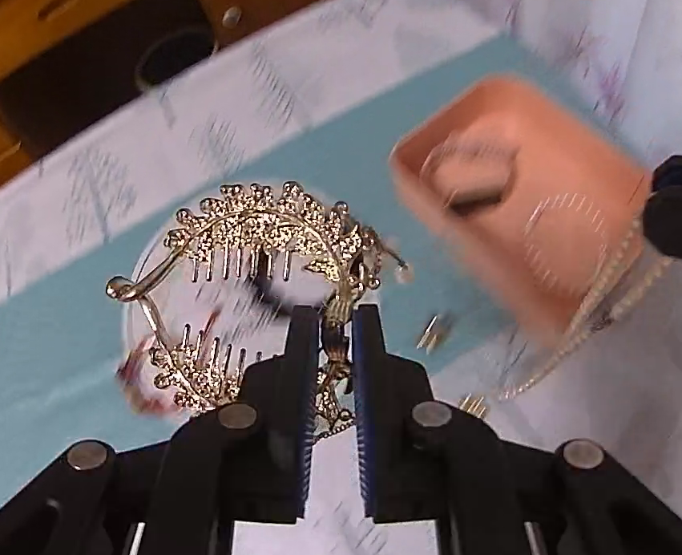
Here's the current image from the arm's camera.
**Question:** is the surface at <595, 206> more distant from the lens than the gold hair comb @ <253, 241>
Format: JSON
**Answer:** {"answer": true}

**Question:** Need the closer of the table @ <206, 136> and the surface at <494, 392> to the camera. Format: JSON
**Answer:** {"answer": "surface at <494, 392>"}

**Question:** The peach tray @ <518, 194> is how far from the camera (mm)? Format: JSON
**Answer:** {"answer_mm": 360}

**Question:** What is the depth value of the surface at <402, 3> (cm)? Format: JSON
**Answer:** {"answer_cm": 46.7}

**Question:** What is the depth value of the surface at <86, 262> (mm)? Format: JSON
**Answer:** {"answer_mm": 413}

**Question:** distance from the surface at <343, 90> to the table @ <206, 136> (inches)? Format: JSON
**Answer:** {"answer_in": 5.4}

